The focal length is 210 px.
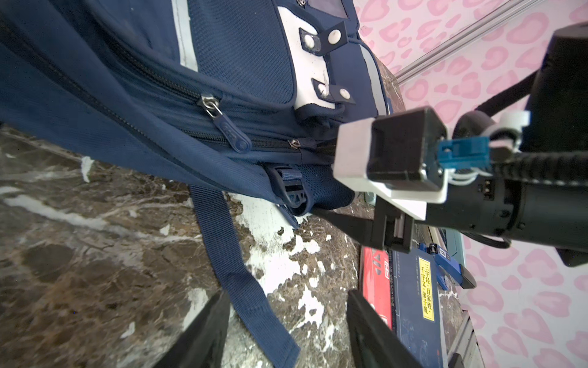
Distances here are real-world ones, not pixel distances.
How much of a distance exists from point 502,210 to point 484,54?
74.6 centimetres

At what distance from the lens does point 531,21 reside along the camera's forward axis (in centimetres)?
54.2

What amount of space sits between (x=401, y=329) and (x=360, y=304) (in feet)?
0.956

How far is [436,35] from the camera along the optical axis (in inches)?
24.49

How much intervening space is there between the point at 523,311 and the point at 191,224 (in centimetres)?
81.2

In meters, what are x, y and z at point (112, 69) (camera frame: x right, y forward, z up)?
(-0.088, 0.105, 0.054)

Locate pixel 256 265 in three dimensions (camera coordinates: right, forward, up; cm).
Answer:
(-2.5, 17.5, -6.5)

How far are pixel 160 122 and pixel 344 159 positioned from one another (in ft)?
0.317

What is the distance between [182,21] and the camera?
123 mm

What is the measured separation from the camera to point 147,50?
0.339 ft

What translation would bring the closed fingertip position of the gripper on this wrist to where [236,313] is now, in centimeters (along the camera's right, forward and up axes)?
(-3.7, 6.0, -4.0)

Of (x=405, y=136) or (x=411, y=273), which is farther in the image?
(x=411, y=273)

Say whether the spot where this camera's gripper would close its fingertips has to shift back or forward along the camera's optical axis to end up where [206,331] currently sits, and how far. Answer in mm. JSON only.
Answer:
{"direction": "back", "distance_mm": 25}

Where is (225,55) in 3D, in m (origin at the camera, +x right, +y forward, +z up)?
(-0.043, 0.145, 0.085)

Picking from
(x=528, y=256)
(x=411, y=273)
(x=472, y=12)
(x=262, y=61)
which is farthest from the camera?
(x=472, y=12)

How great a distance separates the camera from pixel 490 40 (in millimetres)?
596

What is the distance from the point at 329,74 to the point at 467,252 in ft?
2.224

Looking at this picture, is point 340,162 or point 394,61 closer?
point 340,162

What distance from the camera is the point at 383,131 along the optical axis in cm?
9.5

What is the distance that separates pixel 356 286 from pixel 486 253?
1.872 ft

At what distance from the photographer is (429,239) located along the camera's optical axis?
1.692ft

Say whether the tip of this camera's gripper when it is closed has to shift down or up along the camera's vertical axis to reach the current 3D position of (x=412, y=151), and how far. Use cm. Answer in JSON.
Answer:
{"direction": "up", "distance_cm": 6.3}

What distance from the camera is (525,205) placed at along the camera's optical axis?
0.416 ft

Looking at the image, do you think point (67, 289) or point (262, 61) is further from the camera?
point (262, 61)

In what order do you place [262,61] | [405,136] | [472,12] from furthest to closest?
[472,12] → [262,61] → [405,136]

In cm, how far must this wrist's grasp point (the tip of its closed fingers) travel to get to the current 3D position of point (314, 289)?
13.3

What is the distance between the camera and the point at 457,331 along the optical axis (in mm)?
489
